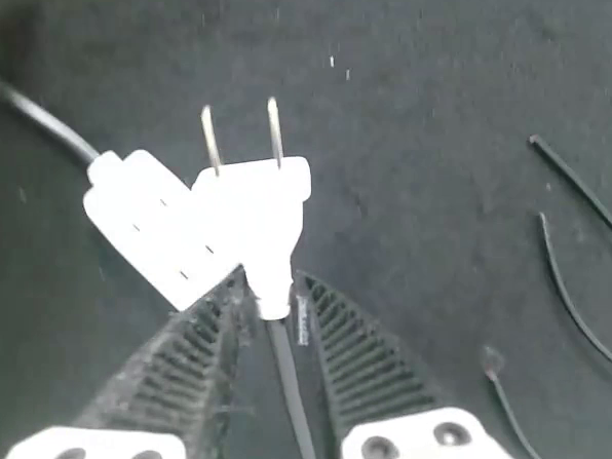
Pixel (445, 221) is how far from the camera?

about 20.6 centimetres

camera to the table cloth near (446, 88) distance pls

about 21.0 centimetres

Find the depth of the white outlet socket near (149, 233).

about 15.3 centimetres

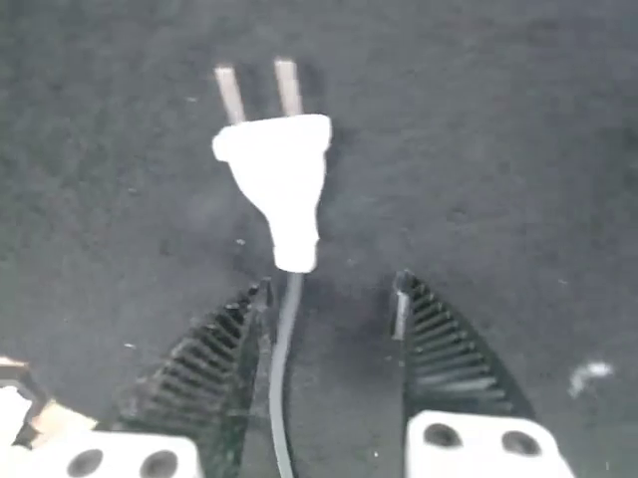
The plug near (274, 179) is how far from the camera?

about 11.0 centimetres

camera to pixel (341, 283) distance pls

about 12.9 centimetres

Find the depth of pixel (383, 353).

about 14.0 centimetres

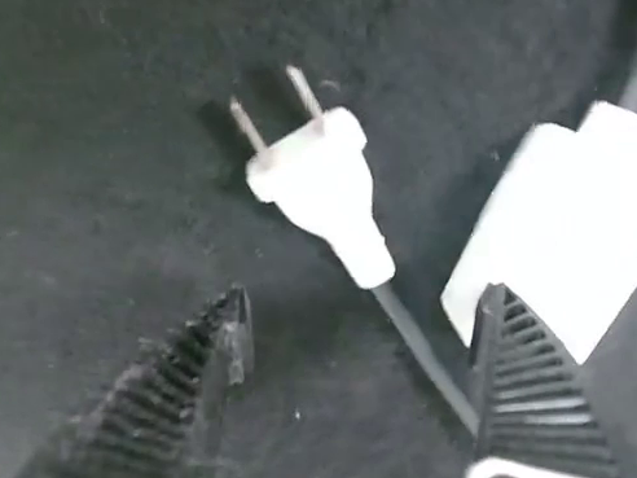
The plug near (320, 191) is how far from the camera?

about 12.1 centimetres

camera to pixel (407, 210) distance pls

about 13.3 centimetres

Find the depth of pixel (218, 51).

about 11.2 centimetres

